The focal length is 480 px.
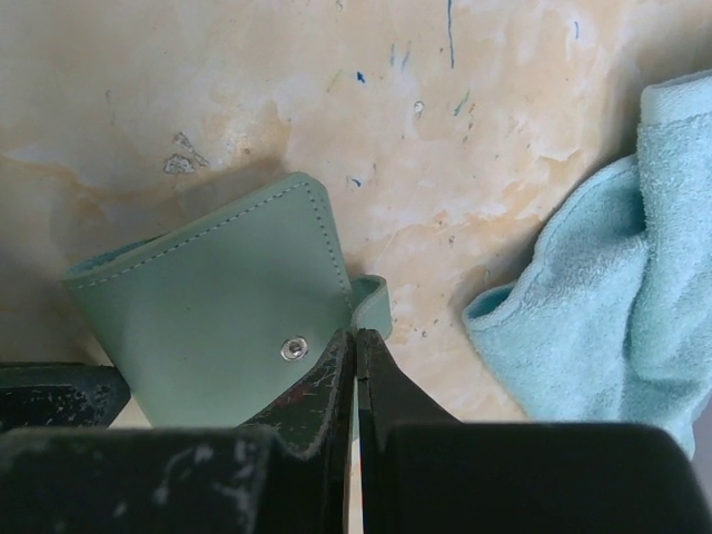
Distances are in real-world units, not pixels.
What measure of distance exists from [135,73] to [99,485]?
12.2 centimetres

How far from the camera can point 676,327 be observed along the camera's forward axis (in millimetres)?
254

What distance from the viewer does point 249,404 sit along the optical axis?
0.520 feet

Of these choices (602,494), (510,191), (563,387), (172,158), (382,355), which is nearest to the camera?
(602,494)

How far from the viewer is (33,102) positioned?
0.389ft

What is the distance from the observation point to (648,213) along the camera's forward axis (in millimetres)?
222

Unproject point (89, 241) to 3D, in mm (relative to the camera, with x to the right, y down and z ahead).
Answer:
(-74, -7, 135)

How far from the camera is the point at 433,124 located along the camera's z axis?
0.579 feet

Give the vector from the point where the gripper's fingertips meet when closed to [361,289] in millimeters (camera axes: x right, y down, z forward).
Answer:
(1, -13, 25)

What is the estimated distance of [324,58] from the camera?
149 millimetres

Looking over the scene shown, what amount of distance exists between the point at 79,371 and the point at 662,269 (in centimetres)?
24.7

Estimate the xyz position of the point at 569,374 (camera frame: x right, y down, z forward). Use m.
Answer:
(0.117, 0.059, 0.260)

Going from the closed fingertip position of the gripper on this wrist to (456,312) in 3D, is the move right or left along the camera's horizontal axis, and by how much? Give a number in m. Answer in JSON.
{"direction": "right", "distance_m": 0.045}

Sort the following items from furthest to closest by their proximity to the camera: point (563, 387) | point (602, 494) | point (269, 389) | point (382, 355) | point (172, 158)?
point (563, 387) → point (269, 389) → point (172, 158) → point (382, 355) → point (602, 494)

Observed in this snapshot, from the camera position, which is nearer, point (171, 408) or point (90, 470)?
point (90, 470)

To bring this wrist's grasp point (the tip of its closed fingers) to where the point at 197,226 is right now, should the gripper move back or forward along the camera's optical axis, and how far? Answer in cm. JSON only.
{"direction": "back", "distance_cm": 1.8}

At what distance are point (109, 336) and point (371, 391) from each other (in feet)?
0.264

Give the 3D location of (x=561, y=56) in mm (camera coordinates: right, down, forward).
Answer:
(85, -87, 196)

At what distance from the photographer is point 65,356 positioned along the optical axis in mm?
142

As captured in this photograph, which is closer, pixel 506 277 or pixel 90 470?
pixel 90 470

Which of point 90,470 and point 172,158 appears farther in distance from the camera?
point 172,158

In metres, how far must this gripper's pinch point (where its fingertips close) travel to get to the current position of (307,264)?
0.027

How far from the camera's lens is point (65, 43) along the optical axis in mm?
118

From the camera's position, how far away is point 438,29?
0.541 feet

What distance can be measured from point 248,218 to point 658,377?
26.8cm

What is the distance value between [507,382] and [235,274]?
15.6cm

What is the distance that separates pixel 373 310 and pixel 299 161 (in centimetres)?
5.5
